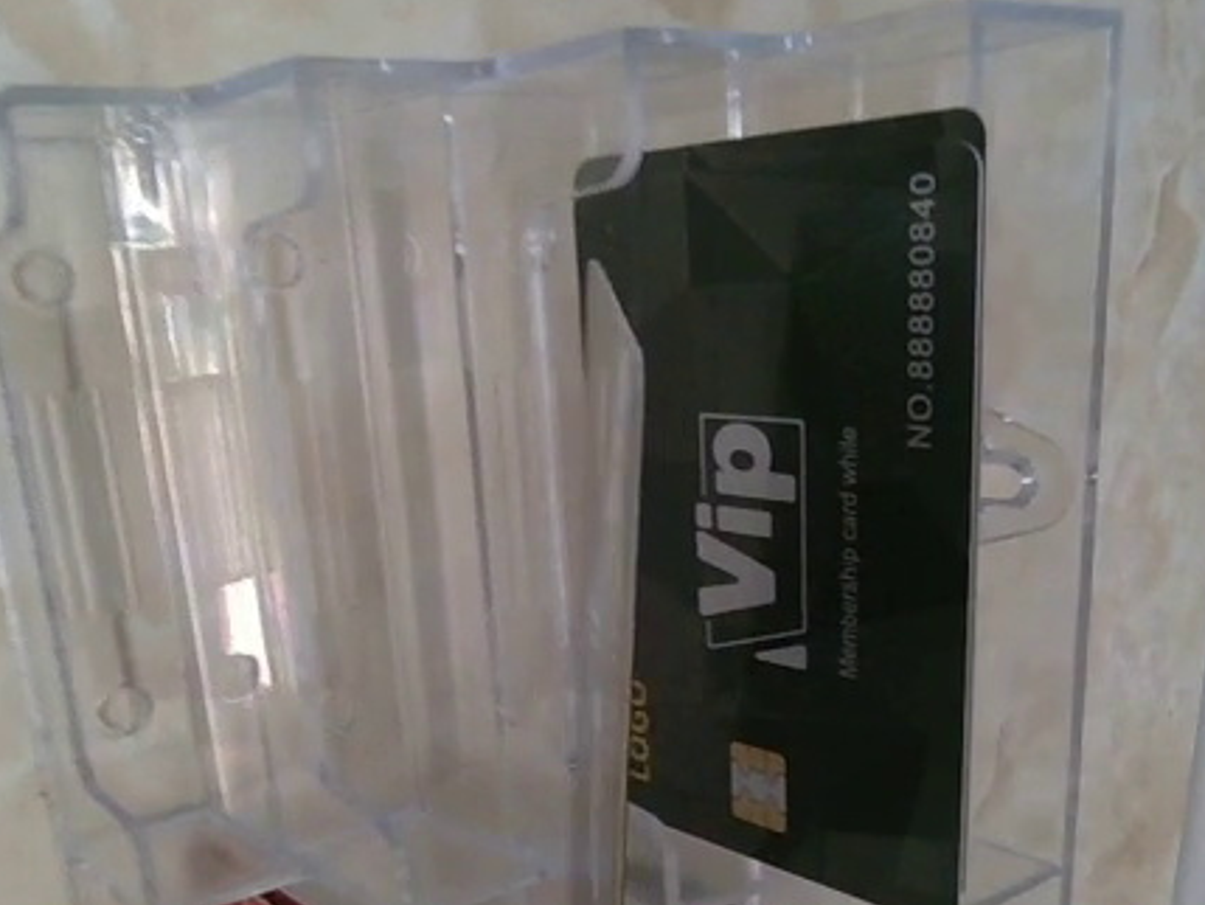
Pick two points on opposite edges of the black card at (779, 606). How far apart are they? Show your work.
True size: about 8.3 cm
Edge pixels: (779, 136), (779, 867)
Size in the image = 867 - 136 = 731 px
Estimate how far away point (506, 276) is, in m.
0.185
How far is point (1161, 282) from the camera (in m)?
0.307
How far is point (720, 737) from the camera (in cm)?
13.5
